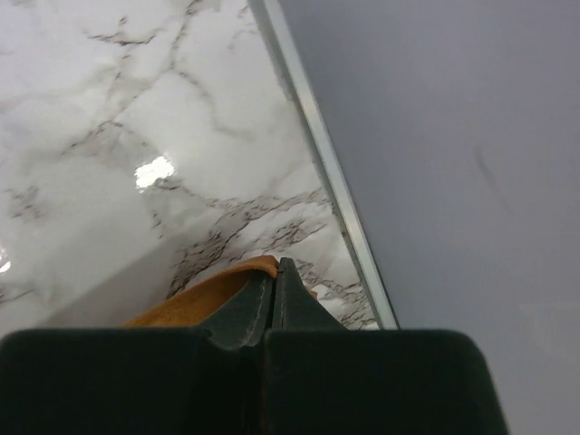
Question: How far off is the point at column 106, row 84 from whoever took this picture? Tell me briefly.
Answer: About 0.168 meters.

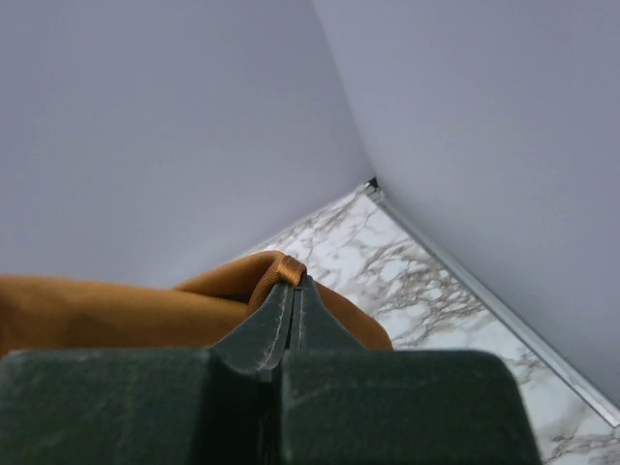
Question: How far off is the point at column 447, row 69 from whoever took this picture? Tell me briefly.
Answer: About 0.440 meters.

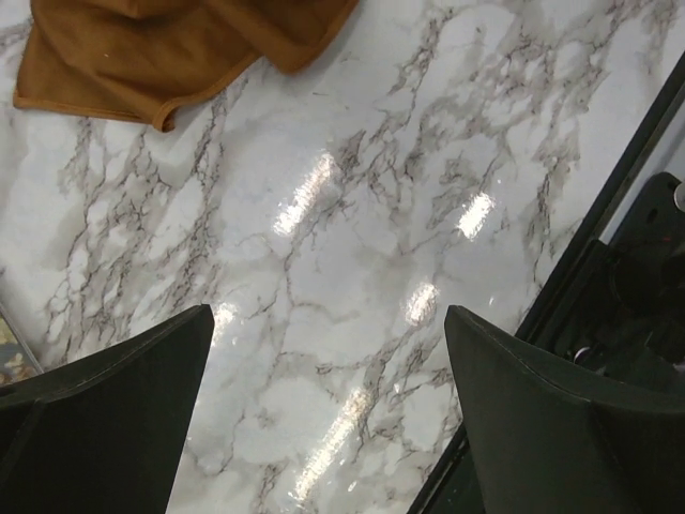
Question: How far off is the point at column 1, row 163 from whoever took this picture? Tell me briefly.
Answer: About 0.328 meters.

